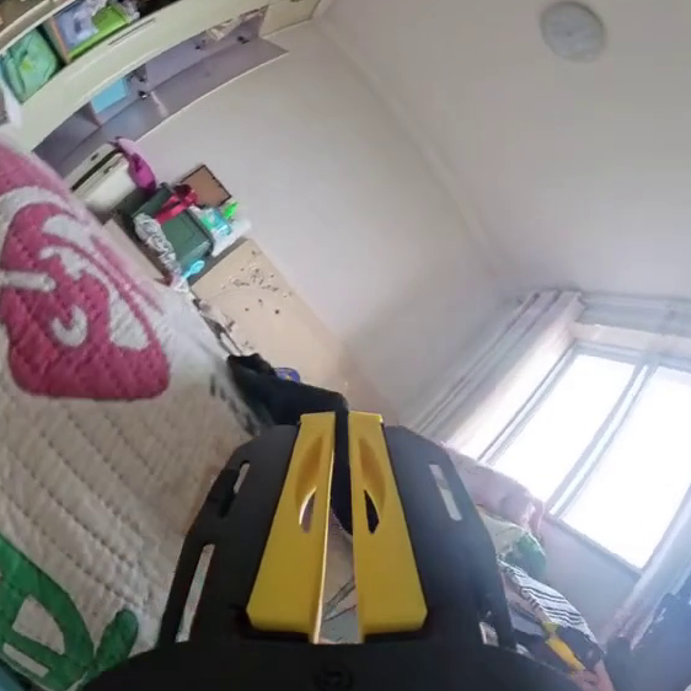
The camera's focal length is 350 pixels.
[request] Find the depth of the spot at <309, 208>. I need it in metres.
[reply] 3.435
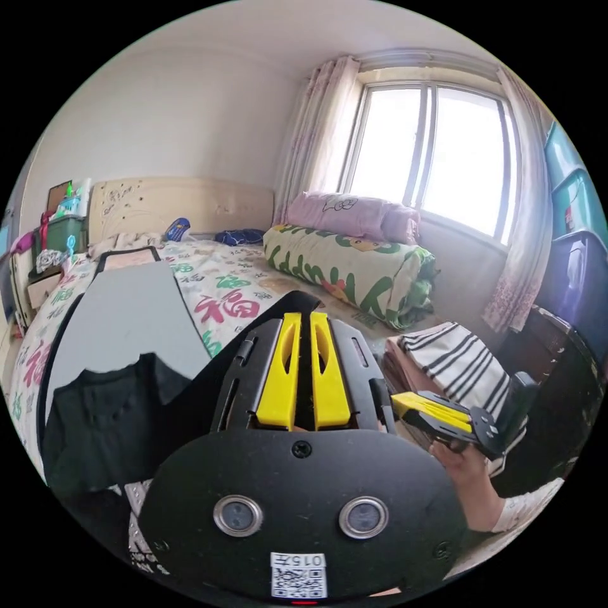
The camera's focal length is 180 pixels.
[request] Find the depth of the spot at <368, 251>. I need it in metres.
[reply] 0.861
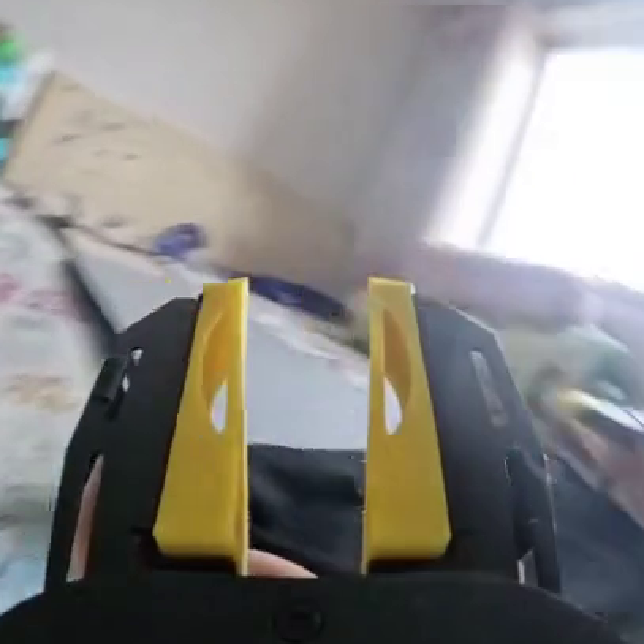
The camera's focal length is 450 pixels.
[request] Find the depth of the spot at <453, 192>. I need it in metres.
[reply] 2.771
